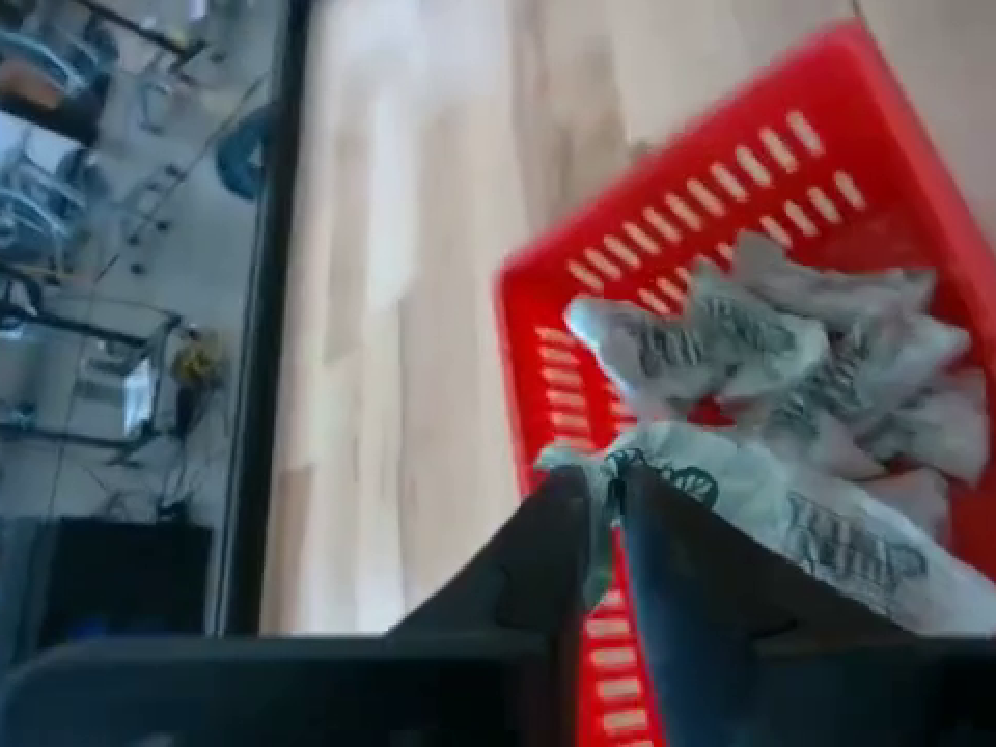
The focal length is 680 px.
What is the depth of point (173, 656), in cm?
3.5
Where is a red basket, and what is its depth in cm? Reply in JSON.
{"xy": [808, 164], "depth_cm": 16.5}
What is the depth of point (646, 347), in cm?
17.9
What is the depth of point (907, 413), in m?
0.15
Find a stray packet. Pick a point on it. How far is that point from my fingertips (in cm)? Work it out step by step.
Where the fingertips would meet: pixel (605, 498), depth ≈ 11.0 cm
Stray packet: pixel (831, 297), depth ≈ 16.5 cm
Ahead = object depth − fingertip depth = 16.5 − 11.0 = 5.5 cm
Right of the fingertips ≈ 6.1 cm
Down from the fingertips ≈ -4.0 cm
Total distance = √(ahead² + right² + down²) = √(5.5² + 6.1² + (-4.0)²) = 9.1 cm
